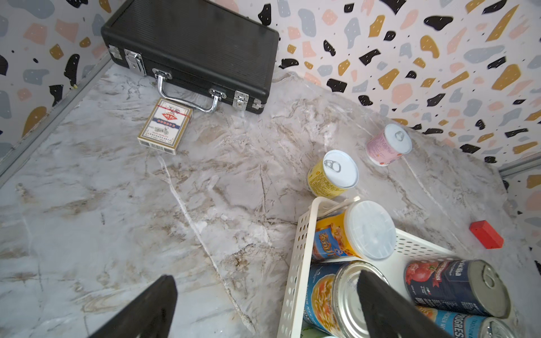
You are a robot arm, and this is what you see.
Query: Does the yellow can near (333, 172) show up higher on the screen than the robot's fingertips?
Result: Yes.
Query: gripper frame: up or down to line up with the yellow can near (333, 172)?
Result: Shift down.
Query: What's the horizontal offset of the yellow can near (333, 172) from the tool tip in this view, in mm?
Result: From here, 120 mm right.
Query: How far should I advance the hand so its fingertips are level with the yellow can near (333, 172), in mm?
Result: About 246 mm.
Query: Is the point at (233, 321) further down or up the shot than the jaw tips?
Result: The point at (233, 321) is further down in the shot.
